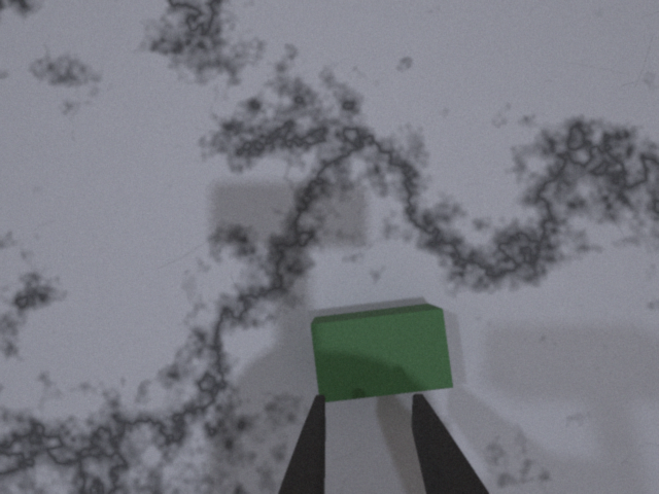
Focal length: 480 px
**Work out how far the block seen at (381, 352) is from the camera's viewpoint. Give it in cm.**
16.6 cm

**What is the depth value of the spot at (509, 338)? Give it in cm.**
19.3 cm

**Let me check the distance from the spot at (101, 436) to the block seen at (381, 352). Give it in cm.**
12.1 cm

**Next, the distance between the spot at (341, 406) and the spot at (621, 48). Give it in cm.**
18.5 cm

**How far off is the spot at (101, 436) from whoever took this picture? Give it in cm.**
19.5 cm

